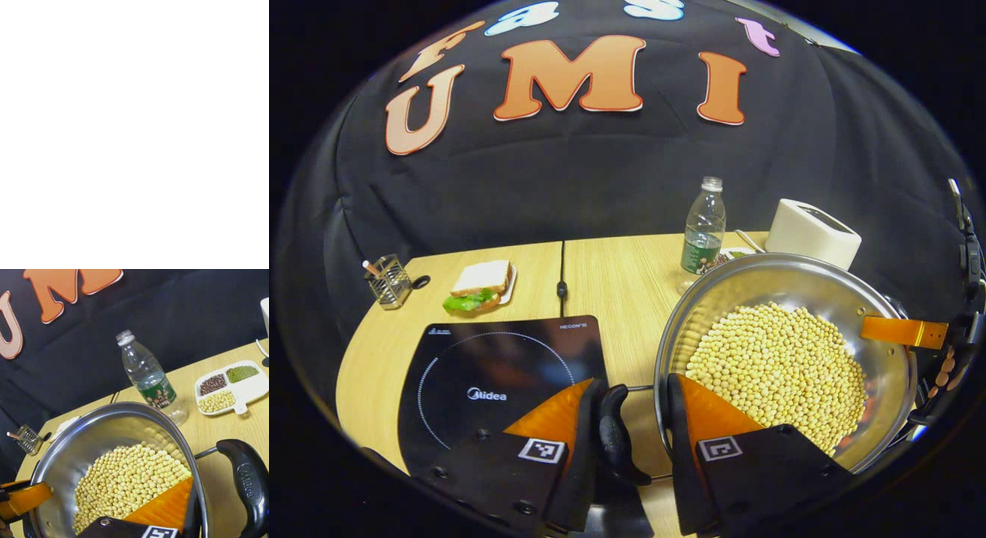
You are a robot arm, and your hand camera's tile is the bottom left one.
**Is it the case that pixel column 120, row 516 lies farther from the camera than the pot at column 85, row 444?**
No.

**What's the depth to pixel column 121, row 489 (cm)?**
Roughly 22.7 centimetres.

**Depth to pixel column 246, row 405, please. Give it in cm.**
The depth is 32.3 centimetres.

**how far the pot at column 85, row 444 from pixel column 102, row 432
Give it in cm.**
Straight line: 3.8 centimetres.

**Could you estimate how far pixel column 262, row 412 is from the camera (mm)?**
That's 290 millimetres.

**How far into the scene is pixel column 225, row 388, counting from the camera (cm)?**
Looks like 37.2 centimetres.

